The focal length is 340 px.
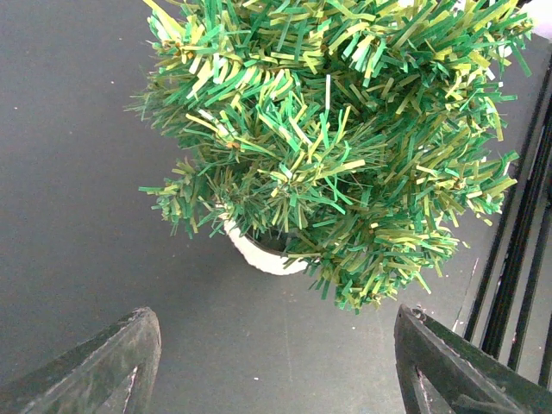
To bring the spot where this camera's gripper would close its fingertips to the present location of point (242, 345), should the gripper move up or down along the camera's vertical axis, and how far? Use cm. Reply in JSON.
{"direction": "down", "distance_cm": 8.5}

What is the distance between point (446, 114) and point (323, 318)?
0.768 ft

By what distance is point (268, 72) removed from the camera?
118 millimetres

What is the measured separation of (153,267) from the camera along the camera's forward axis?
1.038ft

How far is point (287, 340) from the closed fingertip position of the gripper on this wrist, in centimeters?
22.2

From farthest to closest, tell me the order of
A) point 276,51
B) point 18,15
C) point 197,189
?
1. point 18,15
2. point 197,189
3. point 276,51

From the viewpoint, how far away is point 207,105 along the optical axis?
4.50 inches

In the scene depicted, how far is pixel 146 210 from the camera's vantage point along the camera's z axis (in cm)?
34.2

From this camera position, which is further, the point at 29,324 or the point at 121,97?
the point at 121,97

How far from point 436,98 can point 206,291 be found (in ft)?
0.83

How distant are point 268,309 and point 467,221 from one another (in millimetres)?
248

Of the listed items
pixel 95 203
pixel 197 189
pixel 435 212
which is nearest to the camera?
pixel 435 212

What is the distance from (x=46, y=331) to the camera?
282mm

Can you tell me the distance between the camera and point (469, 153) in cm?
13.5

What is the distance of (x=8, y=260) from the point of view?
0.30 m

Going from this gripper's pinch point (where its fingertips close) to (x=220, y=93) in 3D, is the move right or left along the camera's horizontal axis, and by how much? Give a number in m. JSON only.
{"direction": "left", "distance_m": 0.020}

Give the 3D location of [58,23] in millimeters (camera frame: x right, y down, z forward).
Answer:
(-296, -251, 452)

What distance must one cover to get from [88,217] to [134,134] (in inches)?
4.32

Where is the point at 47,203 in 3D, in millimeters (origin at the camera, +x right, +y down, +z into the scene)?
(-228, -6, 333)

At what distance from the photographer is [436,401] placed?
3.03 inches

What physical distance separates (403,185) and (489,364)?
3.21 inches

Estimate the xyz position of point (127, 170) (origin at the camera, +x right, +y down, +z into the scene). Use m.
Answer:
(-0.161, -0.042, 0.361)

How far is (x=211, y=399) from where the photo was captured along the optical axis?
0.27m

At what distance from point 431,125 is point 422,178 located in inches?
0.80

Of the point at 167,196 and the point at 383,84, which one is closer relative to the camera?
the point at 383,84

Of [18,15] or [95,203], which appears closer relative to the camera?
[95,203]

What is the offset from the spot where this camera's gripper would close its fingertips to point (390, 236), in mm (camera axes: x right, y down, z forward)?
(47, -22, 46)
